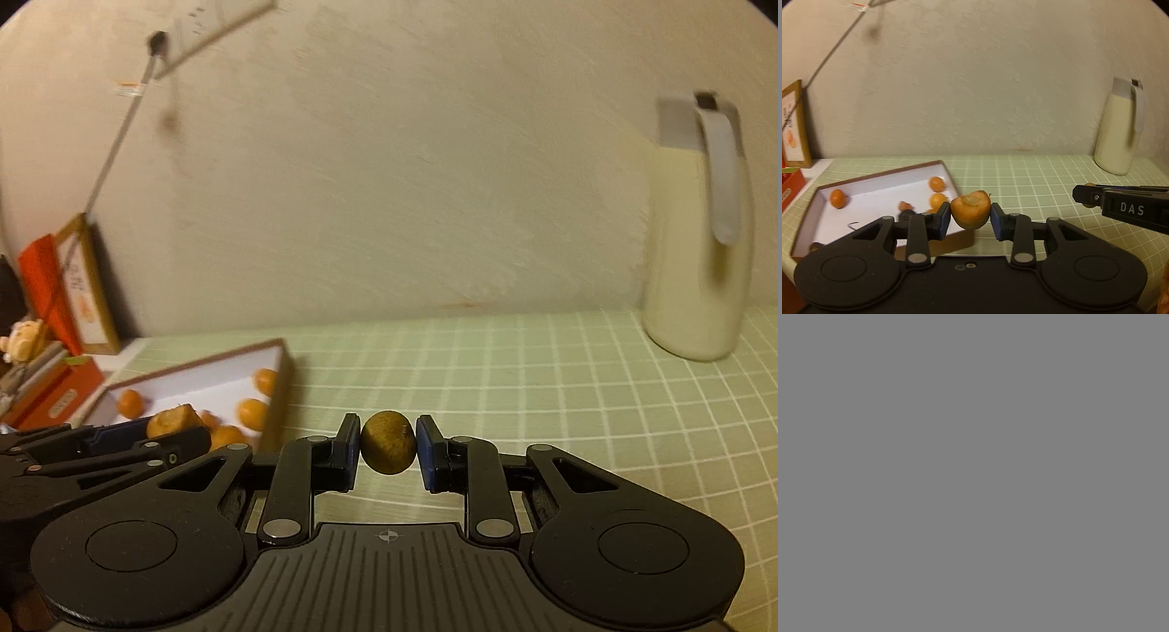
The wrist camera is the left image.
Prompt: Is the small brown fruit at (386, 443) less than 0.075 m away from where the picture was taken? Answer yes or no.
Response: No.

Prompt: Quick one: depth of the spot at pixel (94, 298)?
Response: 0.641 m.

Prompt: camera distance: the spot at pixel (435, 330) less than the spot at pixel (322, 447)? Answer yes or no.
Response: No.

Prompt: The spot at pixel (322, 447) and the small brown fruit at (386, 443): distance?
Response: 0.028 m.

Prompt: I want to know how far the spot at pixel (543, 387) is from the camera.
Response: 0.329 m.

